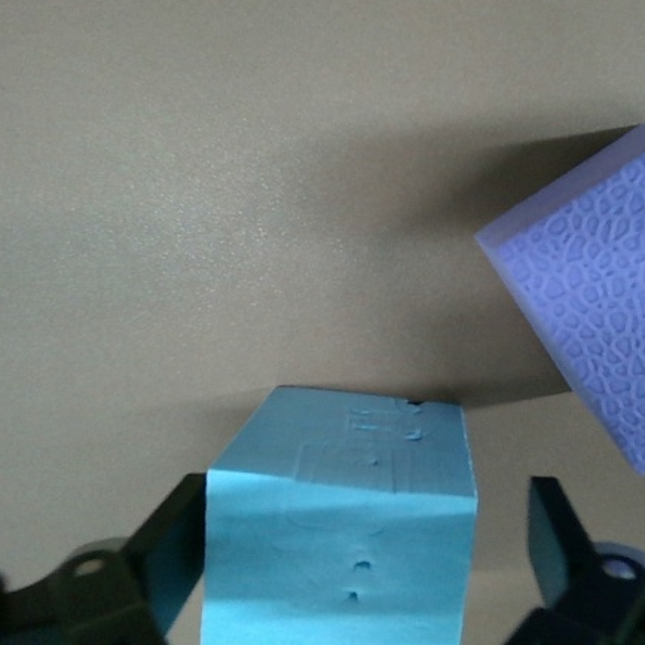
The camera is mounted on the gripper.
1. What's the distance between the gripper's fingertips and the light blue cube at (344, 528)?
About 3.7 cm.
